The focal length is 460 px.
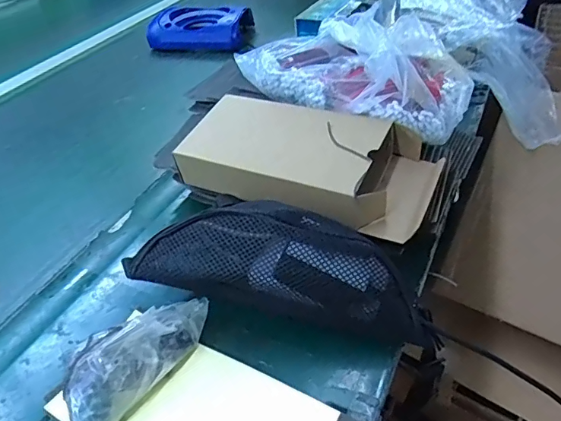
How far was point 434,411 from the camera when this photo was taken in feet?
2.659

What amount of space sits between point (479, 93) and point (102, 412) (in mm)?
698

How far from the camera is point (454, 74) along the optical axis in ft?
1.786

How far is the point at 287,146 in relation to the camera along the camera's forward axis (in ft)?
1.765

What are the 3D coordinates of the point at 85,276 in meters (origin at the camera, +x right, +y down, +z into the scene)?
(-0.229, 0.077, 0.546)

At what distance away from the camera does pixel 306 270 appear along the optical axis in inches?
16.63

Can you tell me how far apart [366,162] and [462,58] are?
0.376m

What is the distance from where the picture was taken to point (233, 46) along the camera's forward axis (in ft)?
3.212

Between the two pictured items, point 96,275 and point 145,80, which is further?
point 145,80

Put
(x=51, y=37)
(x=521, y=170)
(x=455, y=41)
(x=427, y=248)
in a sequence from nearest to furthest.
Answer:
(x=427, y=248), (x=455, y=41), (x=521, y=170), (x=51, y=37)

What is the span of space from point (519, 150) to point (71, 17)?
160.1cm

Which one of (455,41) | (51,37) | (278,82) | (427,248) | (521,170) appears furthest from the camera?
(51,37)

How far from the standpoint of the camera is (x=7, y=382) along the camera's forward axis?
449 mm

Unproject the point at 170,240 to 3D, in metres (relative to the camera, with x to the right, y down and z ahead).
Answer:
(-0.105, 0.029, 0.445)

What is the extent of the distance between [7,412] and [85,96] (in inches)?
26.42

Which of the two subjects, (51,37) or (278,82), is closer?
(278,82)

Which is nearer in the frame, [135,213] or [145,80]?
[135,213]

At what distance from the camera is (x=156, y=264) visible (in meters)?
0.444

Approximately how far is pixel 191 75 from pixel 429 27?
50.2cm

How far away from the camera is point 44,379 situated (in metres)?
0.448

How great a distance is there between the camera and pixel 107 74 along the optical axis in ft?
3.204

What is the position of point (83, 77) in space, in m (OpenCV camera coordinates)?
(-0.405, -0.273, 0.958)

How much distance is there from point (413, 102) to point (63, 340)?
447 millimetres
